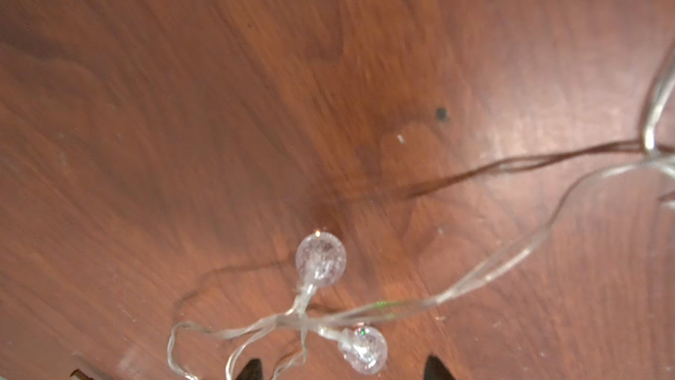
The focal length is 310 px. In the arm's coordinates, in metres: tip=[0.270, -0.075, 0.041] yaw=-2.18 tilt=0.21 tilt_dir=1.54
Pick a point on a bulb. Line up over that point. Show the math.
Bulb: pixel (363, 342)
Going straight down, the gripper lands at: (359, 289)
Offset right in the image ≈ 0.003 m
Offset up in the image ≈ -0.030 m
Image right, in the arm's axes = (cos(yaw), sin(yaw)) = (cos(-2.18), sin(-2.18)) = (-0.572, -0.820)
Image up, in the arm's axes = (-sin(yaw), cos(yaw)) = (0.820, -0.572)
Move = offset right × image right + offset up × image up = 0.003 × (-0.572, -0.820) + (-0.030) × (0.820, -0.572) = (-0.026, 0.015) m
New position = tip + move = (0.270, -0.075) + (-0.026, 0.015) = (0.244, -0.060) m
Distance to move = √((-0.026)² + 0.015²) = 0.030 m
Lined up before moving (within 0.02 m)? 0.030 ≥ 0.02, so no
